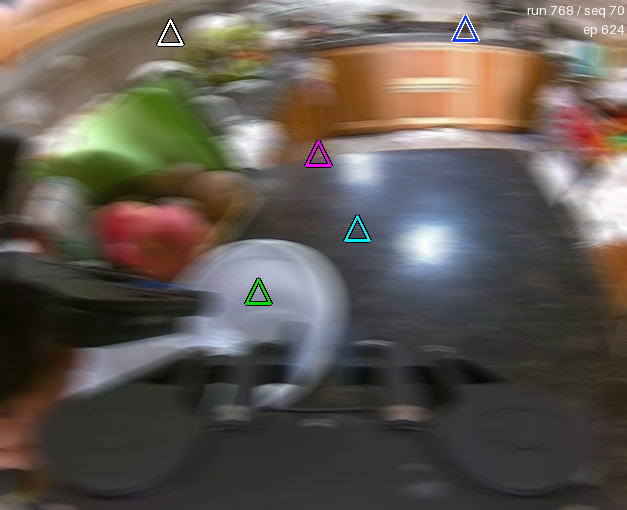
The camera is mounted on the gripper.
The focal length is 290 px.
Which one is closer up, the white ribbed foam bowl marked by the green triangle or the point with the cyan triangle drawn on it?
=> white ribbed foam bowl marked by the green triangle
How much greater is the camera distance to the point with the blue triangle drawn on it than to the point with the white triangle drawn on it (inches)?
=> 25.2
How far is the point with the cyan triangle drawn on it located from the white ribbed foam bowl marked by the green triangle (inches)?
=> 5.0
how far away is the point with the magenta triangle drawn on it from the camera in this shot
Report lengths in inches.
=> 73.6
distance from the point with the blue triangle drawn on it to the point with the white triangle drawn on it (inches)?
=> 91.1
